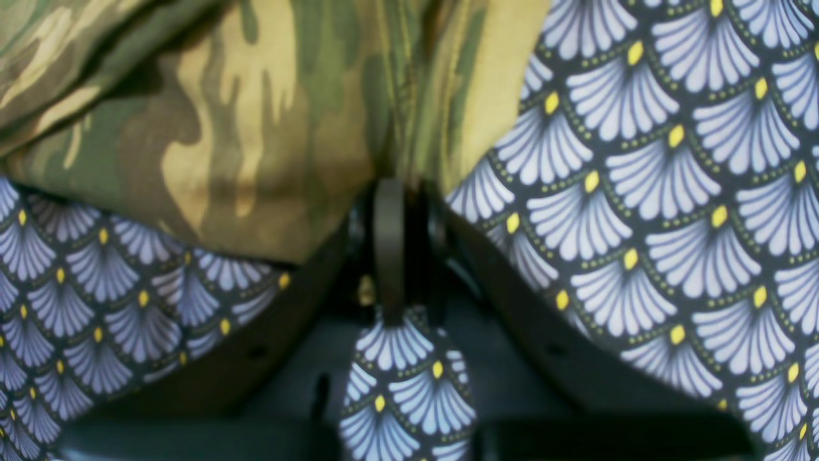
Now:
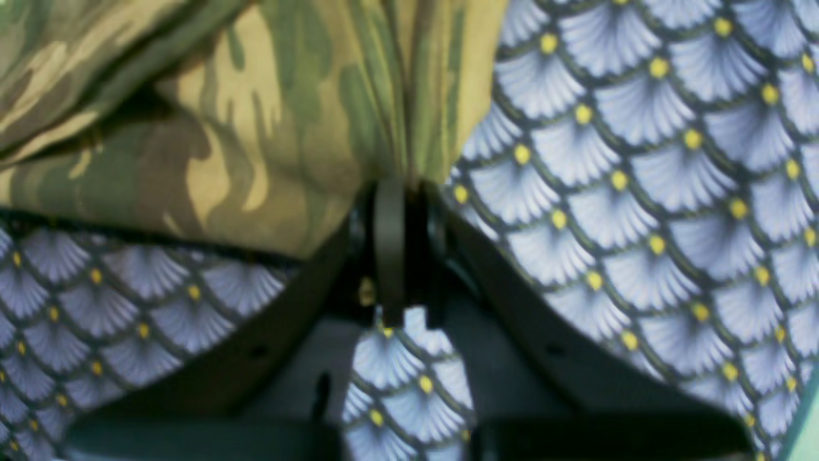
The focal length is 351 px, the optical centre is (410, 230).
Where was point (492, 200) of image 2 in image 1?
hidden
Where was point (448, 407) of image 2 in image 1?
out of view
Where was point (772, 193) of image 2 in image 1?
out of view
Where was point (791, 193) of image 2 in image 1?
out of view
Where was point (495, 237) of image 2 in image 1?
hidden
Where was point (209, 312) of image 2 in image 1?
hidden
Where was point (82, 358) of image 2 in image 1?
out of view
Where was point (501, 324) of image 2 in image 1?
on the gripper
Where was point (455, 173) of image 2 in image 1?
hidden
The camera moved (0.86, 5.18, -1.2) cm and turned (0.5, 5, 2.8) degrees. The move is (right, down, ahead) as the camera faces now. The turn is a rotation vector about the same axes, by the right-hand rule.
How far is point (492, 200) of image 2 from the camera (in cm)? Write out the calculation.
In image 1: hidden, so can't triangulate
Depth ≈ 13.4 cm
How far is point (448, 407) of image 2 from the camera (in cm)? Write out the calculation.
In image 1: out of view, so can't triangulate
Depth ≈ 14.4 cm
